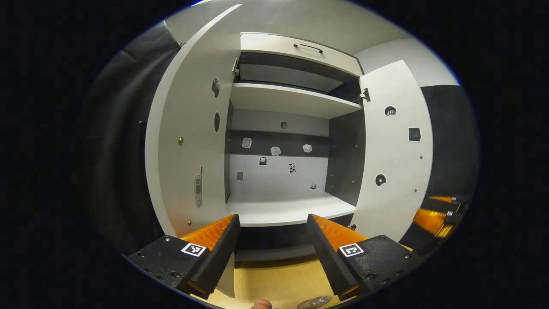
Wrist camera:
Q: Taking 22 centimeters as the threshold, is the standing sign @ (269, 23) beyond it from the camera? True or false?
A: Not visible.
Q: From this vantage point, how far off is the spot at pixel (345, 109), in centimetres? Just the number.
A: 46.2
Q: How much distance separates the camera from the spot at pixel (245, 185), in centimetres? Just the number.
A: 66.1
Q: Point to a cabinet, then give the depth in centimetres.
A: (296, 98), 42.5 centimeters
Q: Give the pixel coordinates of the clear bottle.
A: No clear bottle in this image.
